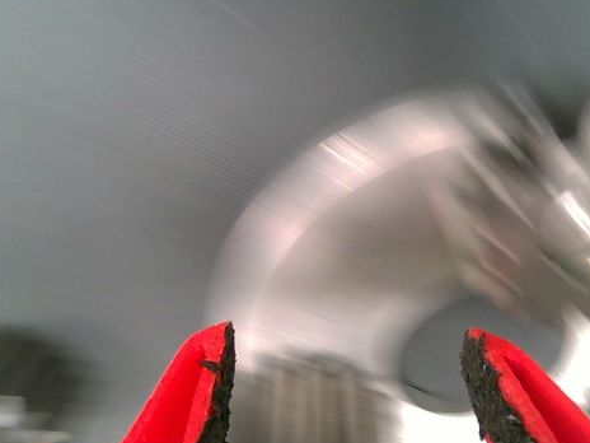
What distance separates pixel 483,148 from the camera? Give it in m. Roughly 0.109 metres from the viewpoint.
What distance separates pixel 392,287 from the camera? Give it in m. Roughly 0.125 metres from the viewpoint.
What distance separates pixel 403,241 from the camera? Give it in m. Roughly 0.119 metres from the viewpoint.
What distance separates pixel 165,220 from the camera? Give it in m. Roughly 0.124 metres from the viewpoint.
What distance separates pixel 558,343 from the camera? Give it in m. Roughly 0.132 metres from the viewpoint.
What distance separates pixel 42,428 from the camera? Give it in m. Roughly 0.135 metres from the viewpoint.
